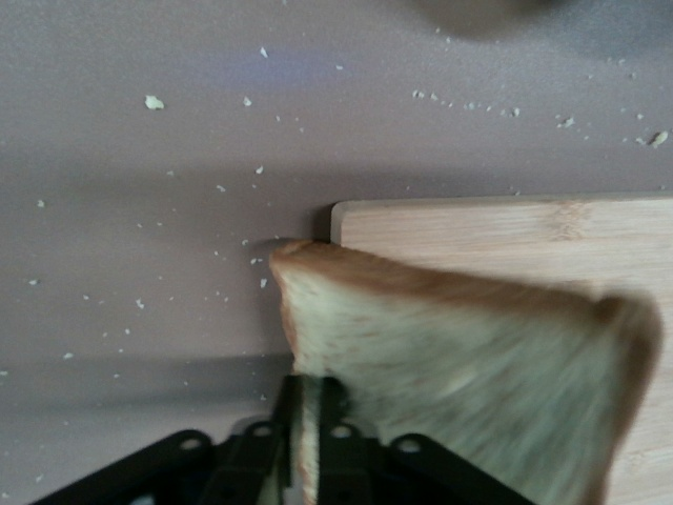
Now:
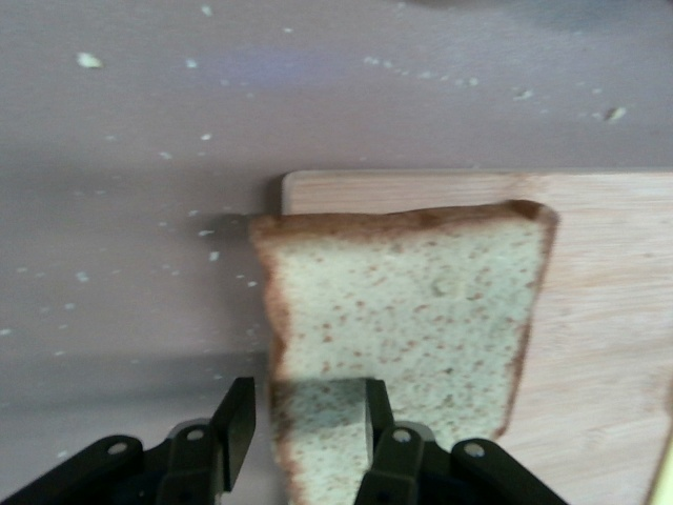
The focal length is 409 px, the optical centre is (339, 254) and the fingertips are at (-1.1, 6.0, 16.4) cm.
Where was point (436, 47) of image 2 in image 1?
[482, 79]
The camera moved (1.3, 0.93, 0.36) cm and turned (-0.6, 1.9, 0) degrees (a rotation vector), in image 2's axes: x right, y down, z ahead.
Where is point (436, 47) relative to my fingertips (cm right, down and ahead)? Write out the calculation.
Same point in image 1: (482, 79)
Lens distortion: small
Without the rotation = (482, 79) rotated by (0.6, -1.9, 0) degrees = (468, 76)
Parallax in x = 468 - 436 = 32 px
Pixels from centre = 468 - 339 = 129 px
Depth = (focal length * move right - pixels from centre * move ahead) / parallax = (409 * 1.3 - 129 * 0.36) / 32 = (531.7 - 46.44) / 32 = 485.26 / 32 = 15.2 cm
Right of the camera = (x - centre x) * depth / focal length = (436 - 339) * 15.2 / 409 = 3.6 cm
Down from the camera = (y - centre y) * depth / focal length = (47 - 254) * 15.2 / 409 = -7.7 cm
From the fingertips = (right, down, depth) - fingertips = (3.6, -7.7, 15.2) - (-1.1, 6.0, 16.4) = (4.7, -13.7, -1.2) cm
Between the fingers? no
